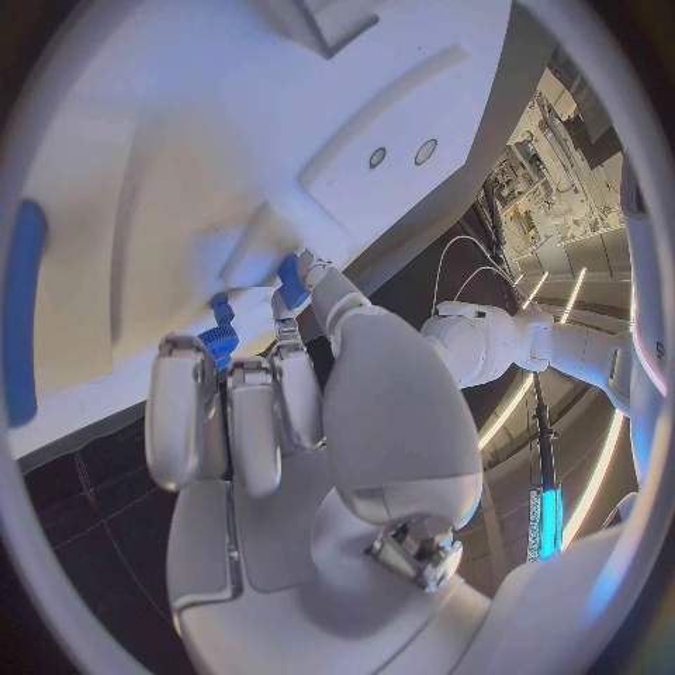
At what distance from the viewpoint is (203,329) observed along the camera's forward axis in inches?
5.35

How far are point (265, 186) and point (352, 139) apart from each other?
0.149 ft

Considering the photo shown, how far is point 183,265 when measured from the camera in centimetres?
7.5

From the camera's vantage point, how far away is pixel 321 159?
7.7cm

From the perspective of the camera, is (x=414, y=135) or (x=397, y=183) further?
(x=397, y=183)

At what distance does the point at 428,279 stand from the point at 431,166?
764mm

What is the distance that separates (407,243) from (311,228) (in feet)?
0.952

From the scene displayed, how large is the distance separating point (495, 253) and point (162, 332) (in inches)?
32.41

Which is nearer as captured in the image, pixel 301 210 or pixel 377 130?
pixel 377 130

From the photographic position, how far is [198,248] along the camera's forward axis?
75 millimetres

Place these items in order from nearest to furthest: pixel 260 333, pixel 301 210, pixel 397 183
pixel 301 210
pixel 397 183
pixel 260 333

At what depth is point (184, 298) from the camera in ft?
0.310

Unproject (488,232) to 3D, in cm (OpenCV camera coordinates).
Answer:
(58.1, -30.8, 51.6)

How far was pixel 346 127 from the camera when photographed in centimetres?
6.9

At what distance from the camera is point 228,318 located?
0.396ft

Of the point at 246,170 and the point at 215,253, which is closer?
the point at 246,170

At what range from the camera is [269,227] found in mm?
96

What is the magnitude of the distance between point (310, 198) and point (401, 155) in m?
0.065

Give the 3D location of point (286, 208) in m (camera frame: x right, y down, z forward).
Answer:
(-0.025, -0.057, 0.094)

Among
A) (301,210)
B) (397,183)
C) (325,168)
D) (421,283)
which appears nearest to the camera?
(325,168)

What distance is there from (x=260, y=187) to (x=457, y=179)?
284 mm

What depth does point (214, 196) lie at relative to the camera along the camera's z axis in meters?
0.061

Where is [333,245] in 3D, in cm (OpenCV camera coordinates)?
(0.2, -6.5, 15.9)
